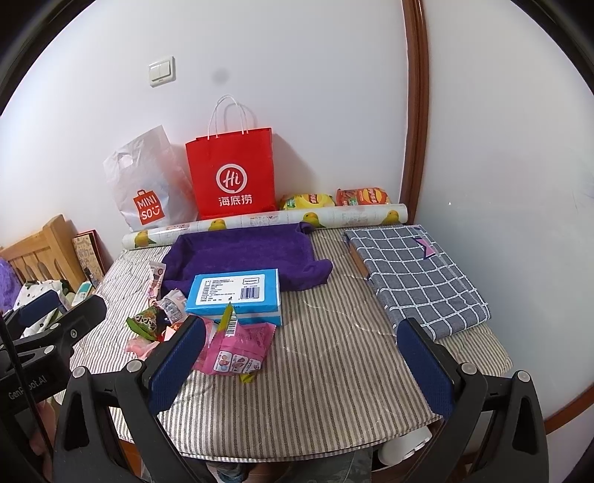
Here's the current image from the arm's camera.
pixel (250,387) camera range:
27.9 centimeters
estimated 3D distance, pixel (315,99) to pixel (345,415):
74.6 centimeters
distance camera to pixel (434,168):
61.5 centimeters
pixel (410,422) or pixel (173,177) farther away:
Pixel (173,177)
depth reading for pixel (226,177):
56.5 centimeters
